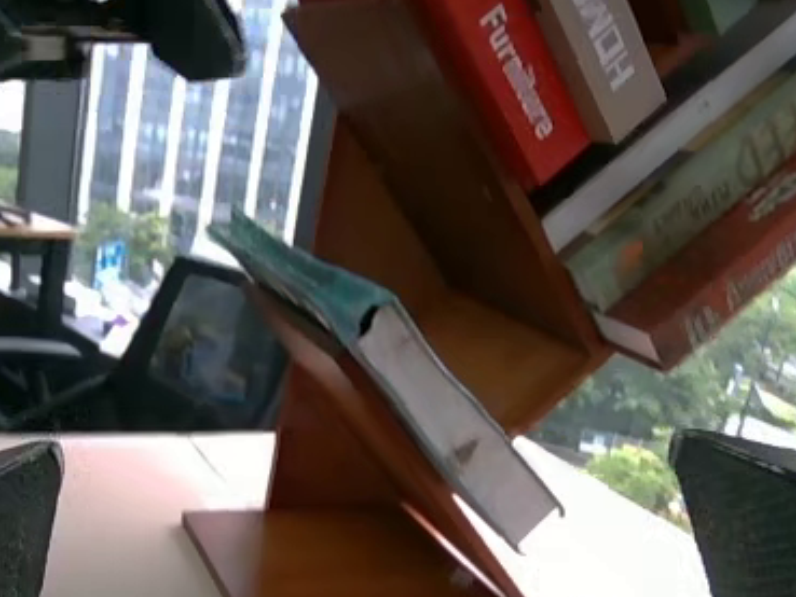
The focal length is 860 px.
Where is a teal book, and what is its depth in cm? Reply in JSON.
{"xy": [363, 315], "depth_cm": 32.0}
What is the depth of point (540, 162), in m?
0.353
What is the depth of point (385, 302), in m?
0.318
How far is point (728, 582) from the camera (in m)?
0.090
